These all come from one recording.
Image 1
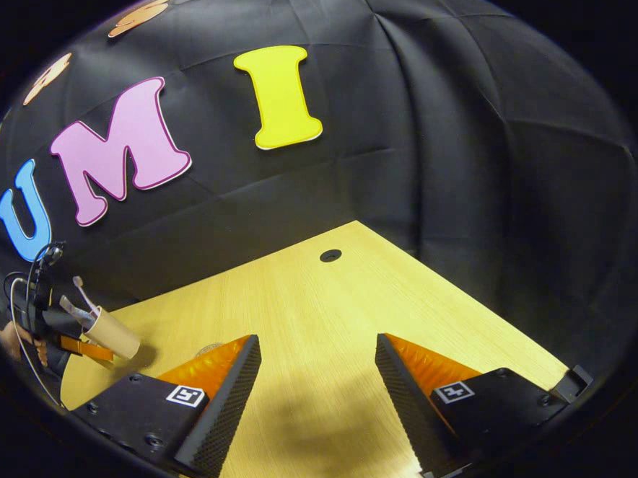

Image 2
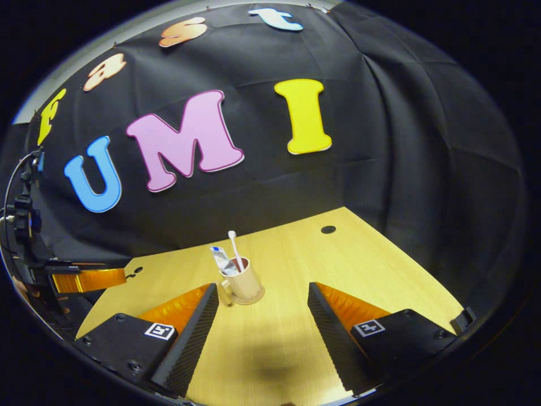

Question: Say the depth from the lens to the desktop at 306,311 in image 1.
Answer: 0.392 m

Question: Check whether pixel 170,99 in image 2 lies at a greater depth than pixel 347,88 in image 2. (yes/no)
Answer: No

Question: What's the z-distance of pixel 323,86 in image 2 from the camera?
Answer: 0.506 m

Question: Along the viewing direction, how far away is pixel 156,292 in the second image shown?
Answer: 0.441 m

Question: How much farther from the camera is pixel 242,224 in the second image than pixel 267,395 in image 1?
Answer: 0.467 m

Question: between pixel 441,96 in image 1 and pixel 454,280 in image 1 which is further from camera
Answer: Pixel 454,280 in image 1

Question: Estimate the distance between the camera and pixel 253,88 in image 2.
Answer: 0.481 m

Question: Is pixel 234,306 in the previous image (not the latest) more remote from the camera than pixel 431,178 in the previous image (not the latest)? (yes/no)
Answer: No

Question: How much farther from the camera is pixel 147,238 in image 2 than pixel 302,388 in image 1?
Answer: 0.413 m

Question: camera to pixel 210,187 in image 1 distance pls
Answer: 0.487 m

